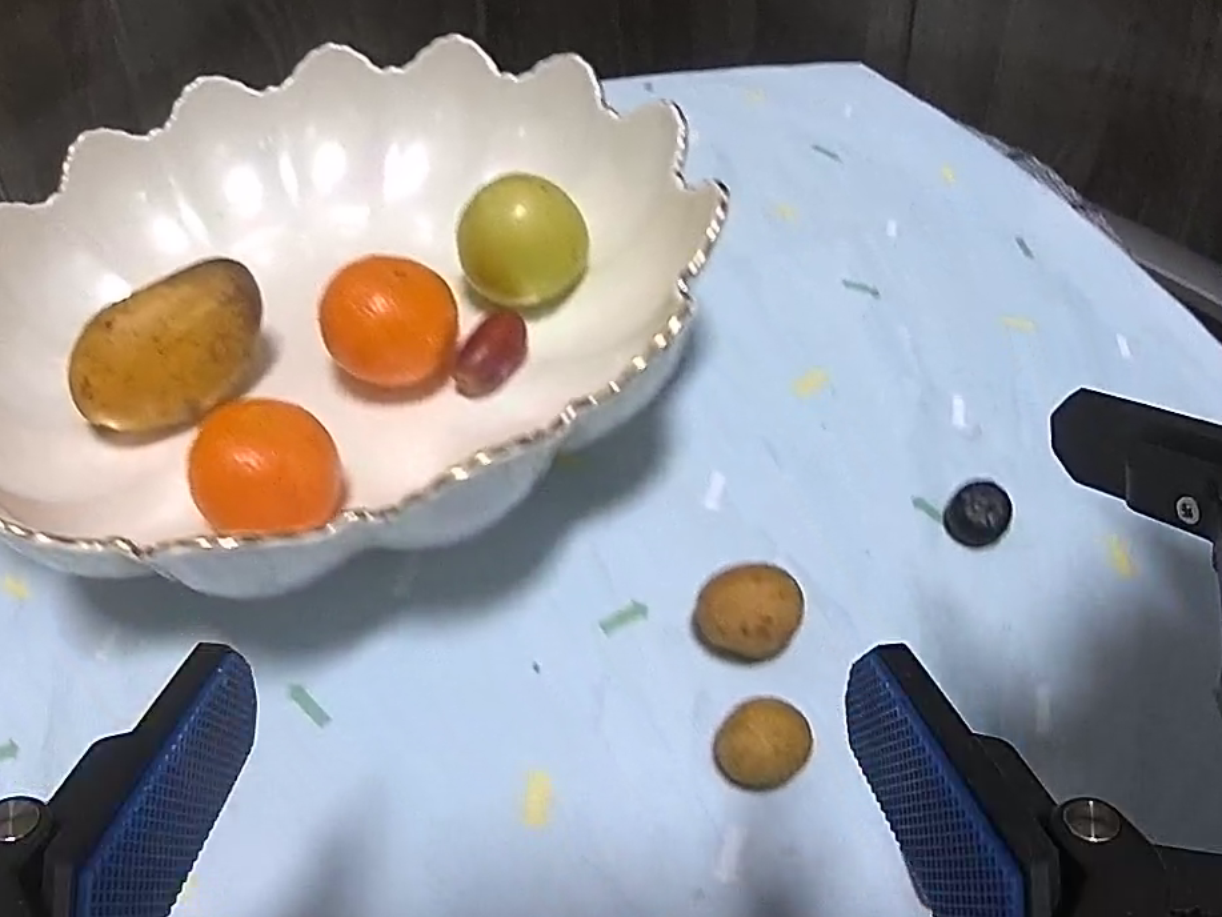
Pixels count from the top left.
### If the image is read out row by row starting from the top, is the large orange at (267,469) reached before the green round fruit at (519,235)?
No.

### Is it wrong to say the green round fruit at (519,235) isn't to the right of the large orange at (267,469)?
Yes.

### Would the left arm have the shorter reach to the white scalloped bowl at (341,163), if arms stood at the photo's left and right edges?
Yes.

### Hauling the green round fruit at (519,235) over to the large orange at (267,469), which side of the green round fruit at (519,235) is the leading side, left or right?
Left.

